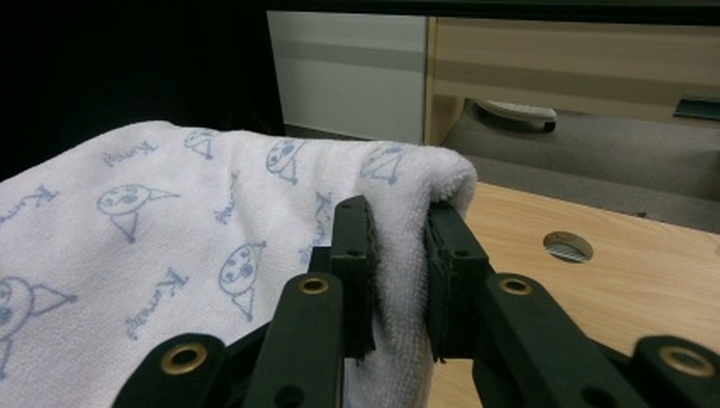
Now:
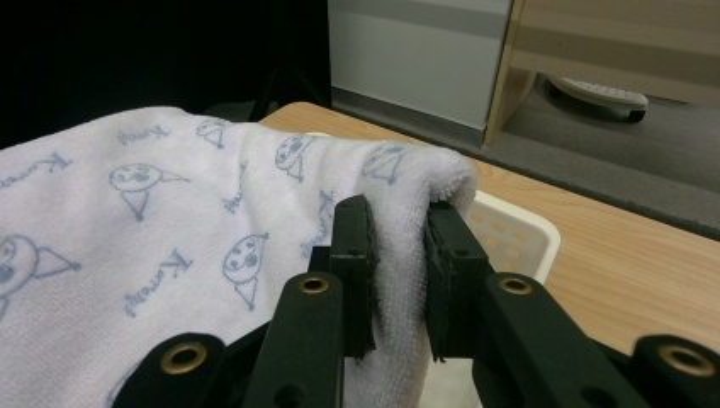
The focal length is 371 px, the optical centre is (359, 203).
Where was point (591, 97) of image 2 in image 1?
[511, 114]
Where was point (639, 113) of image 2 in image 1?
[551, 124]
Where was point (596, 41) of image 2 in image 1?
[497, 68]
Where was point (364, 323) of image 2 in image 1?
on the gripper
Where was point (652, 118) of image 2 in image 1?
[562, 127]
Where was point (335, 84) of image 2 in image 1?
[288, 121]
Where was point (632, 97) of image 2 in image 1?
[543, 112]
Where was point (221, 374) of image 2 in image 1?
on the gripper
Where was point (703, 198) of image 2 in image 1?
[605, 188]
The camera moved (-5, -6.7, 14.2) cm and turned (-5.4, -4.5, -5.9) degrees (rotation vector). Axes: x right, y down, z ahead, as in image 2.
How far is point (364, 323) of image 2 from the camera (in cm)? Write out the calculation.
In image 1: it moves with the camera, so can't triangulate
Depth by eye ≈ 8.0 cm
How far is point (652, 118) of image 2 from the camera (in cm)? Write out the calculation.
In image 1: (562, 127)
Lens distortion: small
Without the rotation = (562, 127) rotated by (5.4, 4.5, 5.9) degrees = (616, 110)
Parallax in x = 616 - 652 = -36 px
Pixels from centre = 616 - 359 = 257 px
Depth = (focal length × move right - pixels from centre × move ahead) / parallax = (371 × (-5) - 257 × 14.2) / (-36) = (-1855 - 3649.4) / (-36) = -5504.4 / (-36) = 152.9 cm
